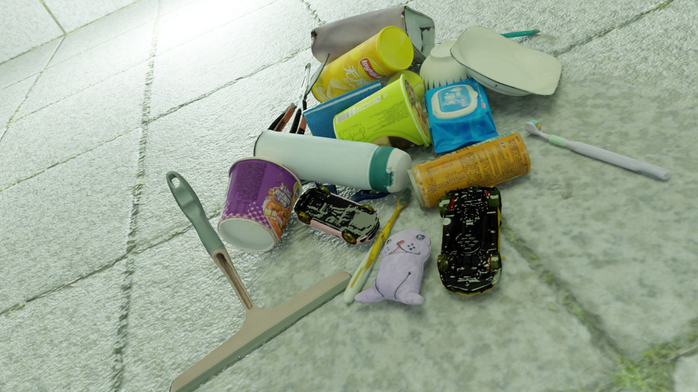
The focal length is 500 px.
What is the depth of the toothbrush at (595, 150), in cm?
62.0
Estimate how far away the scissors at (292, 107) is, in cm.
88.2
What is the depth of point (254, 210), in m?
0.648
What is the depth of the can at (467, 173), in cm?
63.6
